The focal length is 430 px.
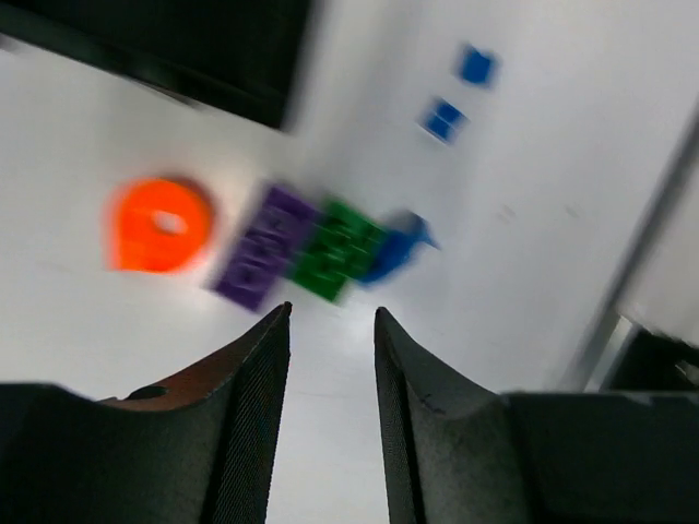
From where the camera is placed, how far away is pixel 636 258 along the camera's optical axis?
0.252 m

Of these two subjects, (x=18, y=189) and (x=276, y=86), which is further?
(x=18, y=189)

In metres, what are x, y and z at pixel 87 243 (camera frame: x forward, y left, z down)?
(0.220, 0.135, -0.011)

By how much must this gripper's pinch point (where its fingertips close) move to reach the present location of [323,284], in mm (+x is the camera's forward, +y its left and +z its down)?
(68, 6, -8)

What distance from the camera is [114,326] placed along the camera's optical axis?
23.1 centimetres

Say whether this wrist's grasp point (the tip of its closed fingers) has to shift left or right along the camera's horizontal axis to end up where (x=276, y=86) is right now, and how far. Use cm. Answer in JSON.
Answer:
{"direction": "left", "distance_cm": 2.4}

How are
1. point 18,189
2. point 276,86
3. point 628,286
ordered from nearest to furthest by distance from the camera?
point 276,86, point 18,189, point 628,286

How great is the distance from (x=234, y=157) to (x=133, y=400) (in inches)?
6.54

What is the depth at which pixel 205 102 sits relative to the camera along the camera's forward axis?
16.6 cm

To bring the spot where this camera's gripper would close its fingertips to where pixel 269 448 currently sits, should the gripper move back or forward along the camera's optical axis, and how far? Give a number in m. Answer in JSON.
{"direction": "back", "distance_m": 0.034}

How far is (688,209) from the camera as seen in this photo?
0.245m

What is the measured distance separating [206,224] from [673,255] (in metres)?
0.268

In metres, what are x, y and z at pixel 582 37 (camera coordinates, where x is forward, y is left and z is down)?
(0.221, -0.123, -0.119)

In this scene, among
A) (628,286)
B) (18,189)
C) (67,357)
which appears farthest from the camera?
(628,286)

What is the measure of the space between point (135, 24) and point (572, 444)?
0.234 m

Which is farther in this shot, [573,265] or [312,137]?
[573,265]

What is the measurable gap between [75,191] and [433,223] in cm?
18.6

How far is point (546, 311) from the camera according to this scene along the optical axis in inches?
10.11

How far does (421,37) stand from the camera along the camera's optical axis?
21.3 centimetres

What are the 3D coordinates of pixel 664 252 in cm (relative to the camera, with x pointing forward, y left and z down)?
(25.0, -18.7, -0.7)

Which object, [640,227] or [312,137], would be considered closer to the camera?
[312,137]

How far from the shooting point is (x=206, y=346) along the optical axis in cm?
23.9

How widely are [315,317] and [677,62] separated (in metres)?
0.241

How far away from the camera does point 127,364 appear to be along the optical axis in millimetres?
237

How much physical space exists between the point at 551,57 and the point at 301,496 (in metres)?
0.293

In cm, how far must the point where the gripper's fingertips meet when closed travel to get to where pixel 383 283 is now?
9.6

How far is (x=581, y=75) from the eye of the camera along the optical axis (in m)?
0.226
